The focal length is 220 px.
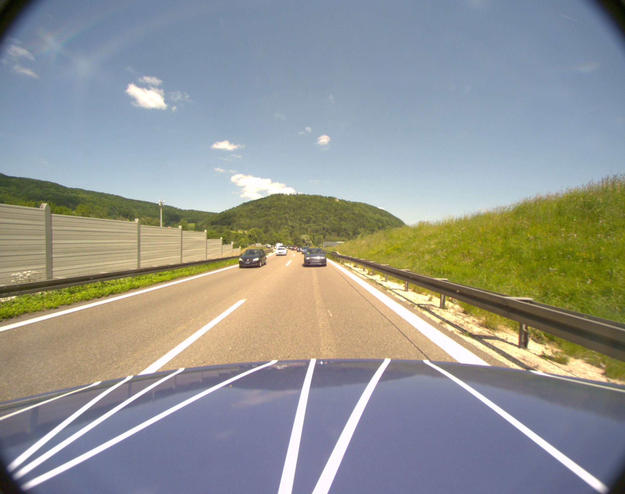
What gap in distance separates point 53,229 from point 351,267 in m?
14.7

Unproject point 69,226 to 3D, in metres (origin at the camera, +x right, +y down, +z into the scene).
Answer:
(-9.44, -0.89, 8.49)

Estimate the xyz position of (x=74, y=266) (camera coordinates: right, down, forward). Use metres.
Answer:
(-9.49, 0.66, 8.72)

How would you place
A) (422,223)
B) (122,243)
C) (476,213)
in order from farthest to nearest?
(422,223)
(476,213)
(122,243)

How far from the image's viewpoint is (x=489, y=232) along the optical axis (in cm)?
1099

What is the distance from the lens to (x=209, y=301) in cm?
698

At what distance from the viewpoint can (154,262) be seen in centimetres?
1316

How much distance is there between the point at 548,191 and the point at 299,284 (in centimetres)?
1370

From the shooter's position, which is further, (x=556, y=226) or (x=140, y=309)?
(x=556, y=226)

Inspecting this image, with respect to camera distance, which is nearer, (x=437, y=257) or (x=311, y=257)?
(x=437, y=257)

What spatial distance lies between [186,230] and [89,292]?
9617 mm

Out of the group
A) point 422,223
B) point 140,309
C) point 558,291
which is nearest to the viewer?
point 558,291

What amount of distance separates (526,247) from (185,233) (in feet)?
62.6

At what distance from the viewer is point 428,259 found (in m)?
12.1

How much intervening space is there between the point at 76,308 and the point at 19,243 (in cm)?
327

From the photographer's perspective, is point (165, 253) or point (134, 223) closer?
point (134, 223)

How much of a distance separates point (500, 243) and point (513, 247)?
95 centimetres

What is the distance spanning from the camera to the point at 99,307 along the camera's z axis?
681cm

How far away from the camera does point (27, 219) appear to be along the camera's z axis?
720cm

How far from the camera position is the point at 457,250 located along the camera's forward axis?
11.1 meters

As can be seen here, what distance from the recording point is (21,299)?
18.1 feet

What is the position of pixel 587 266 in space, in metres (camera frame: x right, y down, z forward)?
(6.96, 0.43, 5.59)

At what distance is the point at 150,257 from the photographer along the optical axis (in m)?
12.7
